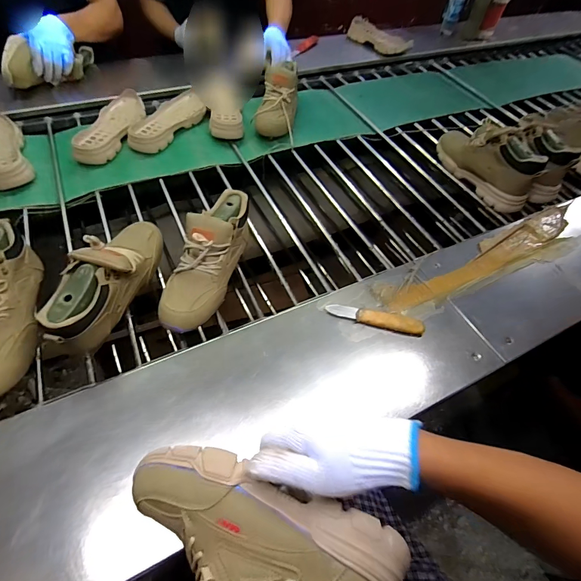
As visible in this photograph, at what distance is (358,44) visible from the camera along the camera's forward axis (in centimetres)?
126.6

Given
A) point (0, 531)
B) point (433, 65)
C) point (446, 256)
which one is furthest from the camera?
point (433, 65)

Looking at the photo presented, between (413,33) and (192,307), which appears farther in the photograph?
(413,33)

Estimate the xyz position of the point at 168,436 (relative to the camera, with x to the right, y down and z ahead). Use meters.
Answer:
(-0.161, 0.193, 0.455)

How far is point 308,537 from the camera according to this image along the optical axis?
0.977ft

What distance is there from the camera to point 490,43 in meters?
1.345

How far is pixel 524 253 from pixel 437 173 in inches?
13.66

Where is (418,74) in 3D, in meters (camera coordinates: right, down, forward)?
(0.452, -0.764, 1.215)

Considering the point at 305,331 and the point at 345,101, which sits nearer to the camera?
the point at 305,331

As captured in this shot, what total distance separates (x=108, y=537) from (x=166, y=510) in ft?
0.417

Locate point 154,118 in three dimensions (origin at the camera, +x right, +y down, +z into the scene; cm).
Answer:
(-35.4, -44.7, 89.3)

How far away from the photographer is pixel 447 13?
1.336 m

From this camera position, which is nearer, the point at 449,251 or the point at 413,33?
the point at 449,251

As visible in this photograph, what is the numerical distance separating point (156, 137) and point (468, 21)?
1.272 meters

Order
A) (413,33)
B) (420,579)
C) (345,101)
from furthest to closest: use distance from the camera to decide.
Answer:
(413,33) > (345,101) > (420,579)

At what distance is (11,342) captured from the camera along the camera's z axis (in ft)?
1.609

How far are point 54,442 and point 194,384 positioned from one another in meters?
0.181

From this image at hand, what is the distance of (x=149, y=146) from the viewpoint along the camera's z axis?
2.772 ft

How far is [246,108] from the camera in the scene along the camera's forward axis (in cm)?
93.9

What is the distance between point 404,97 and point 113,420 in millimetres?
1200

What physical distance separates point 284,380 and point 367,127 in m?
0.813

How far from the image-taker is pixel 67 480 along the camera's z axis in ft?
1.361

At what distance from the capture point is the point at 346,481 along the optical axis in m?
0.295
